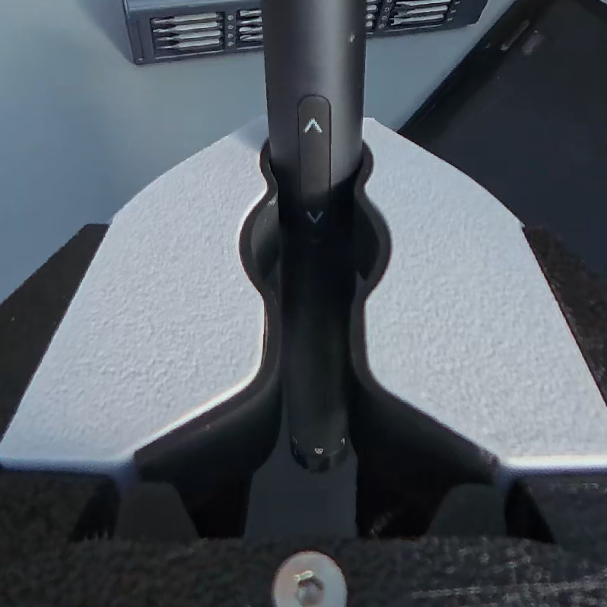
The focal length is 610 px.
The point at (328, 324) has a depth from the camera of 0.123 m.
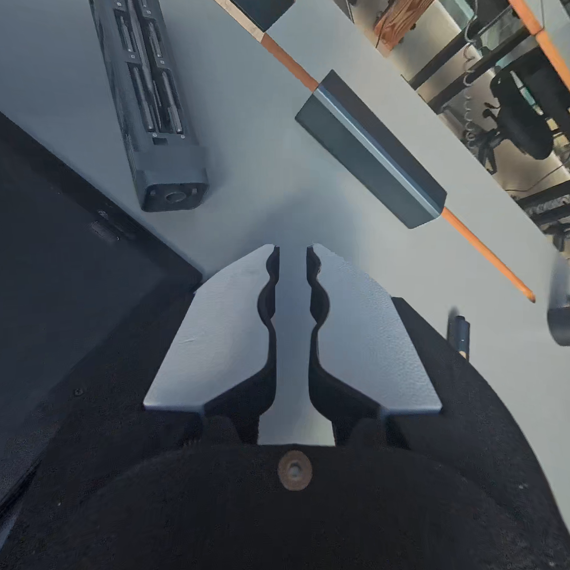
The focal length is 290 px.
The point at (478, 204) has a depth from the camera of 0.435 m.
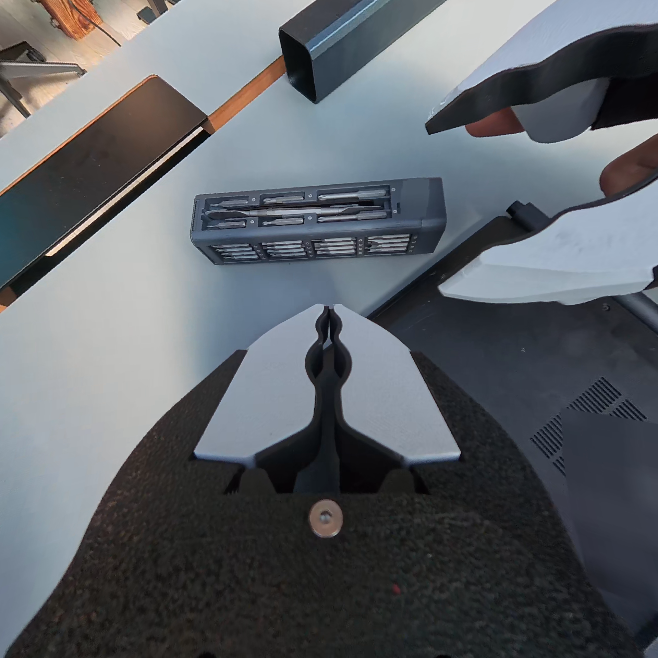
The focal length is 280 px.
The point at (160, 240) has a depth from the camera of 0.236 m.
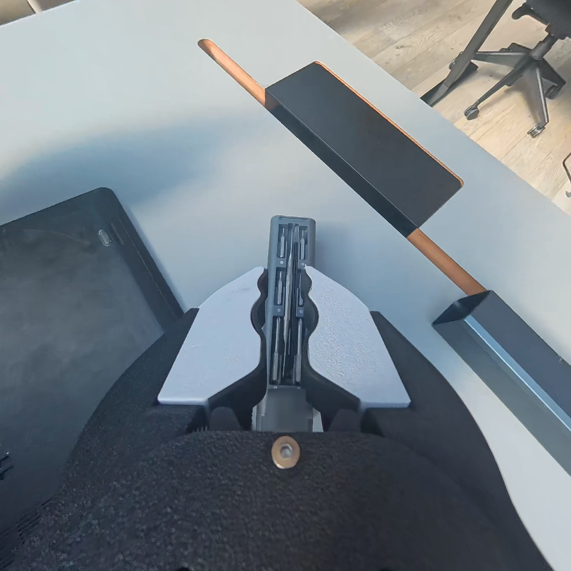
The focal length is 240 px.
The point at (310, 204) has a depth from the camera of 0.259 m.
